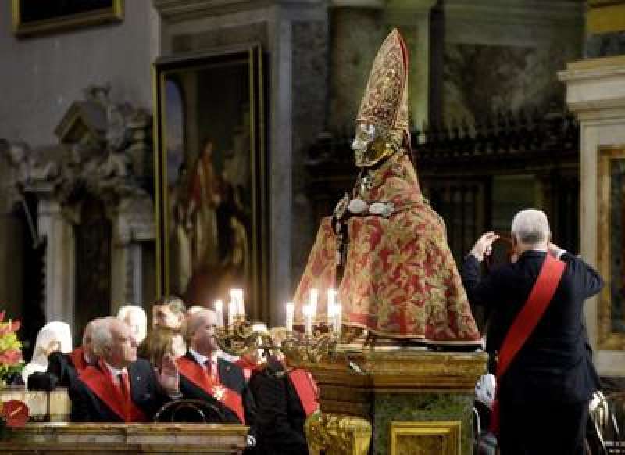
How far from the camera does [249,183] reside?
30.1 m

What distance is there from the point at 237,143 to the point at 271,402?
1294cm

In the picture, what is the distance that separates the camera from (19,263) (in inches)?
1404

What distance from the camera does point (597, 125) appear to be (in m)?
21.6

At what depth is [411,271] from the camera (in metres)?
13.7

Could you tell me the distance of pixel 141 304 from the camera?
32.9 m

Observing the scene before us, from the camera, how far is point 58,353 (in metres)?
20.6

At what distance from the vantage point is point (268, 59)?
98.0 ft

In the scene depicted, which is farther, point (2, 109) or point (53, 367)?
point (2, 109)

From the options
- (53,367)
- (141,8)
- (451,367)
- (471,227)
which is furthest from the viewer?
(141,8)

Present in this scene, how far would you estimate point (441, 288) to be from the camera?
13.7 metres

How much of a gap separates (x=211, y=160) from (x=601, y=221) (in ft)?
31.9

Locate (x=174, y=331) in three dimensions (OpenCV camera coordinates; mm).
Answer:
(-890, 668, 21233)

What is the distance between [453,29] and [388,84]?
17.7 m

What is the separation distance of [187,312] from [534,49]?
381 inches

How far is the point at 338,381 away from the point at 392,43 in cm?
160

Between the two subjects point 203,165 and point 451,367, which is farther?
point 203,165

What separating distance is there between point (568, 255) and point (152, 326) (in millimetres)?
7368

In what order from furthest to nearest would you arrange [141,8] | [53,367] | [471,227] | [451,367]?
1. [141,8]
2. [471,227]
3. [53,367]
4. [451,367]

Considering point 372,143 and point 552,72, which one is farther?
point 552,72

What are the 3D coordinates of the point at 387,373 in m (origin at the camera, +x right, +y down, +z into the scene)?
(0.30, 0.59, 13.26)

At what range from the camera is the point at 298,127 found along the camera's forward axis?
97.6 ft

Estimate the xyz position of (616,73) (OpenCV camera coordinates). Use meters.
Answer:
(1.96, -0.99, 21.23)
